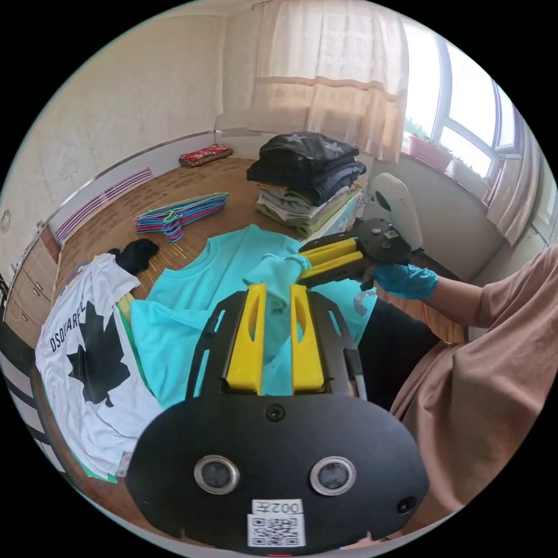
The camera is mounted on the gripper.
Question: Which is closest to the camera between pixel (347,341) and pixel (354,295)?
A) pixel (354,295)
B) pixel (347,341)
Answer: B) pixel (347,341)

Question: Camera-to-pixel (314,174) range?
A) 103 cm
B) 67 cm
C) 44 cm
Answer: C) 44 cm

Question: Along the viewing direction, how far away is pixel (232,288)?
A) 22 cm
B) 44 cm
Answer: B) 44 cm

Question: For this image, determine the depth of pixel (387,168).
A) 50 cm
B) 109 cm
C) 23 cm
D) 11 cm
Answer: B) 109 cm

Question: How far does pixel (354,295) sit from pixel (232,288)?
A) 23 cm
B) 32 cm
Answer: B) 32 cm

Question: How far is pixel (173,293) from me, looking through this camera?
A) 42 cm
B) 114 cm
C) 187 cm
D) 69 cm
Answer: A) 42 cm

